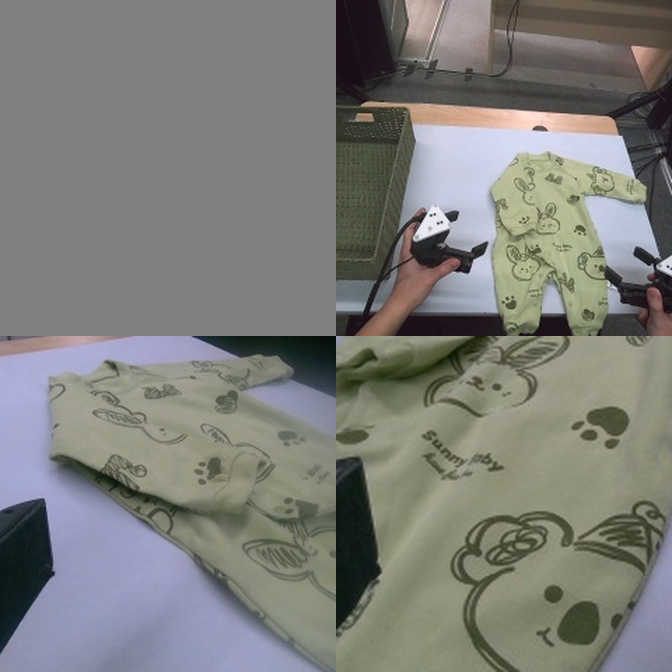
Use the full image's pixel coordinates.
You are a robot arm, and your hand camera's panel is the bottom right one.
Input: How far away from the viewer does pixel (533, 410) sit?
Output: 22.3 centimetres
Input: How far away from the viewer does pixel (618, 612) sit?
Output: 14.0 centimetres
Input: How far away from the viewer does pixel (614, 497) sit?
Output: 16.9 centimetres
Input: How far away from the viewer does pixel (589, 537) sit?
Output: 16.1 centimetres
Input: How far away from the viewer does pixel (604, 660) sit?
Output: 13.3 centimetres
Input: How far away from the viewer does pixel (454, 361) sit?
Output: 27.2 centimetres
